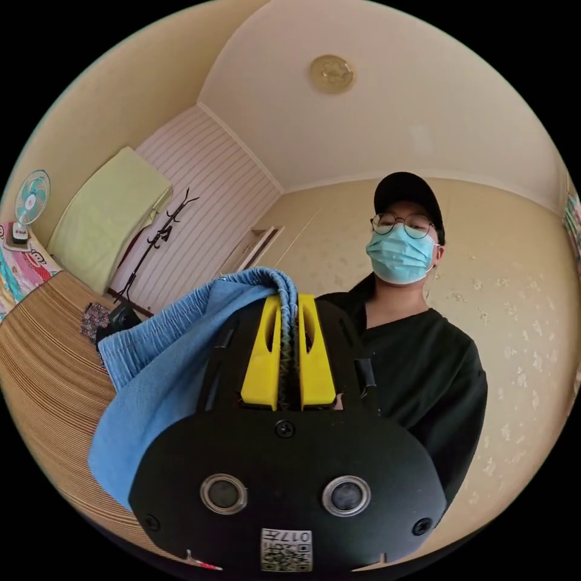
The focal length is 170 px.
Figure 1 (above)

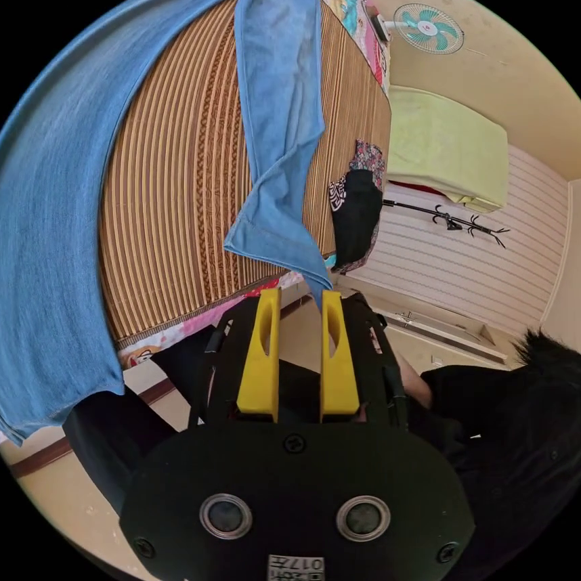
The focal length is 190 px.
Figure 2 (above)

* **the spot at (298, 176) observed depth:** 37.9 centimeters
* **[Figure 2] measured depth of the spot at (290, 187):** 36.8 centimeters
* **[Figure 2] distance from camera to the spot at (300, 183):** 39.1 centimeters
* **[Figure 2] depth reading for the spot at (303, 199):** 45.3 centimeters
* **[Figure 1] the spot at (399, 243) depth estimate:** 27.4 centimeters
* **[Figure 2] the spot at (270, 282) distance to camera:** 42.9 centimeters
